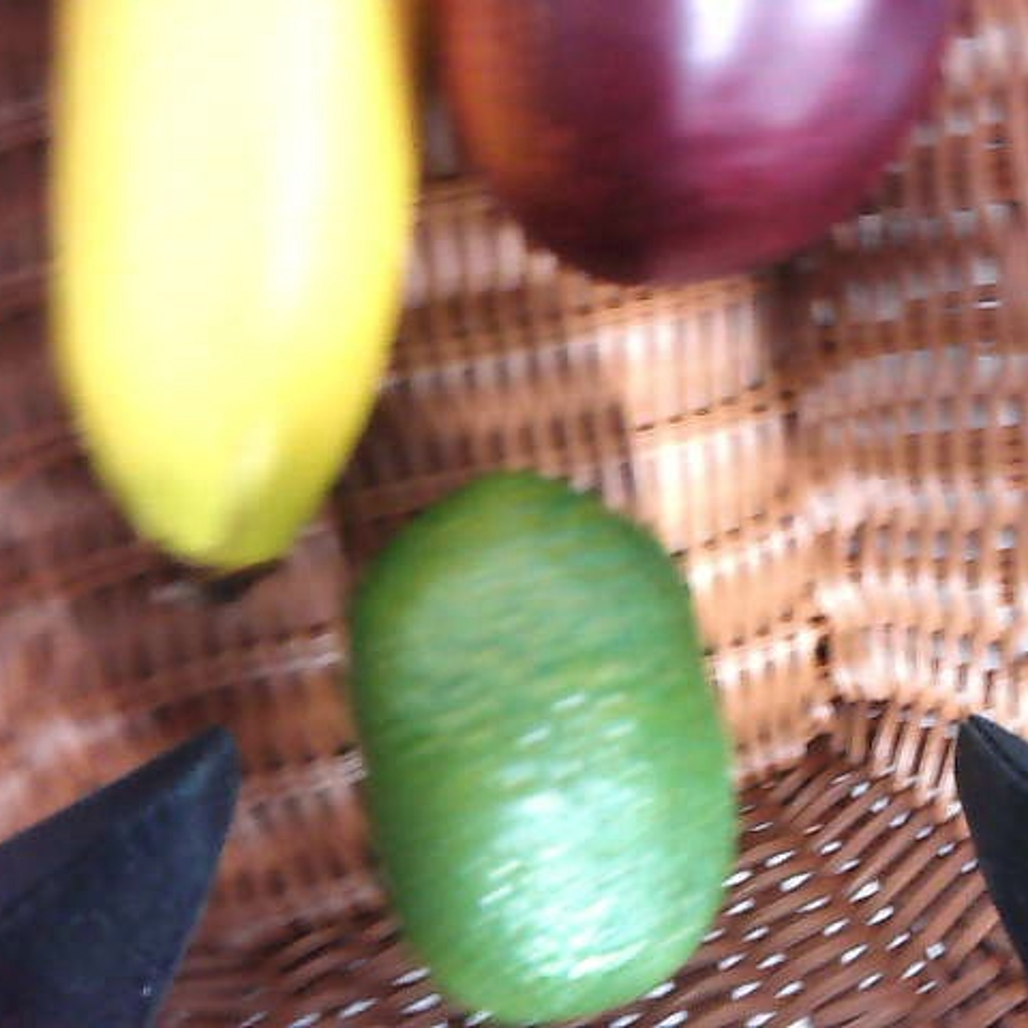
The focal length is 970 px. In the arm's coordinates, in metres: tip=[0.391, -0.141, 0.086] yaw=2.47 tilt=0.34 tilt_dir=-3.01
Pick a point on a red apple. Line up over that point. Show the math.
Red apple: at (667, 140)
Going straight down, the gripper lands at: (608, 748)
Error right in the image ≈ 0.003 m
Error up in the image ≈ 0.072 m
Image right, in the arm's axes = (cos(yaw), sin(yaw)) = (cos(2.47), sin(2.47)) = (-0.783, 0.622)
Image up, in the arm's axes = (-sin(yaw), cos(yaw)) = (-0.622, -0.783)
Move = error right × image right + error up × image up = 0.003 × (-0.783, 0.622) + 0.072 × (-0.622, -0.783) = (-0.047, -0.055) m
New position = tip + move = (0.391, -0.141) + (-0.047, -0.055) = (0.344, -0.196) m
Length of the move = √((-0.047)² + (-0.055)²) = 0.072 m
Lined up to begin with (within 0.02 m)? 0.072 ≥ 0.02, so no
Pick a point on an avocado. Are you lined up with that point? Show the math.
Avocado: at (553, 804)
Going straight down, the gripper lands at: (608, 748)
Error right in the image ≈ -0.008 m
Error up in the image ≈ -0.006 m
Image right, in the arm's axes = (cos(yaw), sin(yaw)) = (cos(2.47), sin(2.47)) = (-0.783, 0.622)
Image up, in the arm's axes = (-sin(yaw), cos(yaw)) = (-0.622, -0.783)
Move = error right × image right + error up × image up = -0.008 × (-0.783, 0.622) + (-0.006) × (-0.622, -0.783) = (0.010, 0.000) m
New position = tip + move = (0.391, -0.141) + (0.010, 0.000) = (0.401, -0.141) m
Length of the move = √(0.010² + 0.000²) = 0.010 m
Lined up (within 0.02 m)? 0.010 < 0.02, so yes
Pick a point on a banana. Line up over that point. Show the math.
Banana: at (234, 170)
Going straight down, the gripper lands at: (608, 748)
Error right in the image ≈ -0.043 m
Error up in the image ≈ 0.070 m
Image right, in the arm's axes = (cos(yaw), sin(yaw)) = (cos(2.47), sin(2.47)) = (-0.783, 0.622)
Image up, in the arm's axes = (-sin(yaw), cos(yaw)) = (-0.622, -0.783)
Move = error right × image right + error up × image up = -0.043 × (-0.783, 0.622) + 0.070 × (-0.622, -0.783) = (-0.010, -0.082) m
New position = tip + move = (0.391, -0.141) + (-0.010, -0.082) = (0.381, -0.223) m
Length of the move = √((-0.010)² + (-0.082)²) = 0.083 m
Lined up to begin with (within 0.02 m)? 0.083 ≥ 0.02, so no
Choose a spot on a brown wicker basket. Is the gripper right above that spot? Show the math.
Brown wicker basket: at (906, 448)
Going straight down, the gripper lands at: (608, 748)
Error right in the image ≈ 0.055 m
Error up in the image ≈ 0.036 m
Image right, in the arm's axes = (cos(yaw), sin(yaw)) = (cos(2.47), sin(2.47)) = (-0.783, 0.622)
Image up, in the arm's axes = (-sin(yaw), cos(yaw)) = (-0.622, -0.783)
Move = error right × image right + error up × image up = 0.055 × (-0.783, 0.622) + 0.036 × (-0.622, -0.783) = (-0.065, 0.006) m
New position = tip + move = (0.391, -0.141) + (-0.065, 0.006) = (0.326, -0.135) m
Length of the move = √((-0.065)² + 0.006²) = 0.065 m
Lined up (within 0.02 m)? 0.065 ≥ 0.02, so no
